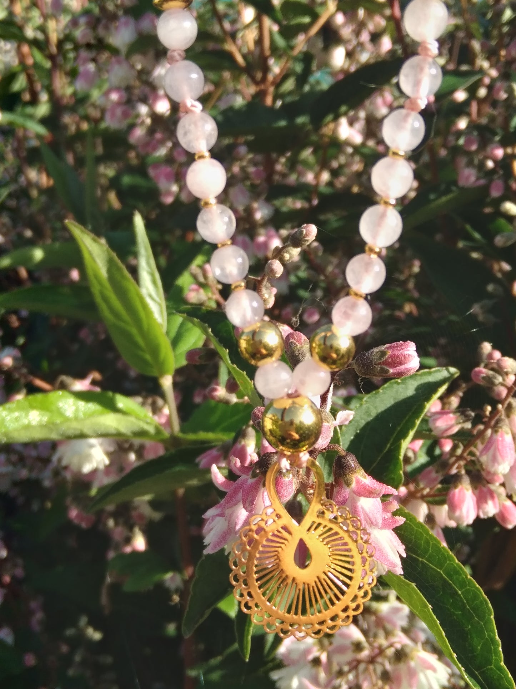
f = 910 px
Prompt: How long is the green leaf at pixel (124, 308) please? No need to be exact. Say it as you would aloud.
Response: forty-three millimetres

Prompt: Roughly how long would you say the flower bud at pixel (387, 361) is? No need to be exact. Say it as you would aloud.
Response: twelve millimetres

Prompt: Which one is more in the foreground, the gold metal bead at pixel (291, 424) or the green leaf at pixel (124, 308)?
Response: the gold metal bead

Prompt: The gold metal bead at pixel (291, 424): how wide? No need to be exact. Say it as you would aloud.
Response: ten millimetres

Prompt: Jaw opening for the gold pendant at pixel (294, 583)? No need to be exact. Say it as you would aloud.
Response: twenty-six millimetres

